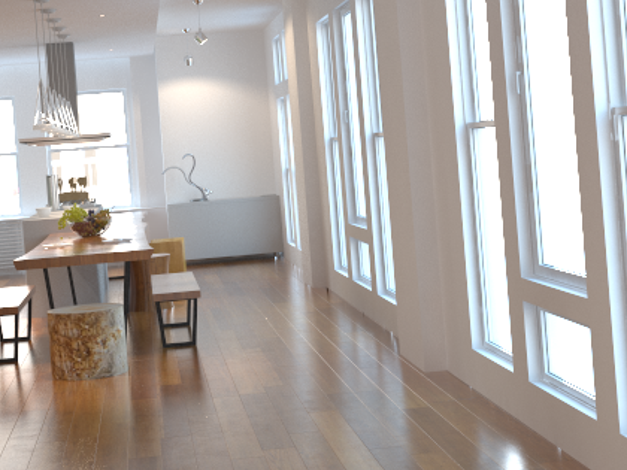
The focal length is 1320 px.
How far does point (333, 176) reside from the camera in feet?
37.2

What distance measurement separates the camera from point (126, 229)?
11.1 m

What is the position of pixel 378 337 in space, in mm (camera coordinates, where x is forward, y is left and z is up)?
(8722, -422, -668)

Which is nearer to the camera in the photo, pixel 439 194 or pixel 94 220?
pixel 439 194

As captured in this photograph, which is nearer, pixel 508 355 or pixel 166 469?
pixel 166 469

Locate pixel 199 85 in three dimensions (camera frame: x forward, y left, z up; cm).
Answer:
(1565, 136, 178)

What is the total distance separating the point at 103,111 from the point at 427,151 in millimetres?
9545

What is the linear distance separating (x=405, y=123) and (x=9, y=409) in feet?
8.65

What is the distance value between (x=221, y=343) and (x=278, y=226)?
6.54m

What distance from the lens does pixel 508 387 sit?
6.11 metres

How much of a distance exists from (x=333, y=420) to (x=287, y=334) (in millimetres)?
2918

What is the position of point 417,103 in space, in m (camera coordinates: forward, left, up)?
(7.25, -0.57, 0.72)

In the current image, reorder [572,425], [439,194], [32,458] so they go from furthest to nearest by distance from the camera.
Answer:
[439,194] > [32,458] > [572,425]

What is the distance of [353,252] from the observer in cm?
1043

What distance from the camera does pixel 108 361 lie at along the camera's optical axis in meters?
7.94

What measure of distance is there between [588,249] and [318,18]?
21.6ft

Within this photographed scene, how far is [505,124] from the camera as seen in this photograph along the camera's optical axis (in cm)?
575

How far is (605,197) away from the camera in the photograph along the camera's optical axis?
4634mm

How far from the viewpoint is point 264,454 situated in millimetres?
5676

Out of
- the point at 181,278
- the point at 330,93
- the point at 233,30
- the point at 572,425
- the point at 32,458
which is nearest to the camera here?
the point at 572,425

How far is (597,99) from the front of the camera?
461cm

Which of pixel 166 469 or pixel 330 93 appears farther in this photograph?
pixel 330 93

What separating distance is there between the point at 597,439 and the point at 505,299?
1.46 meters
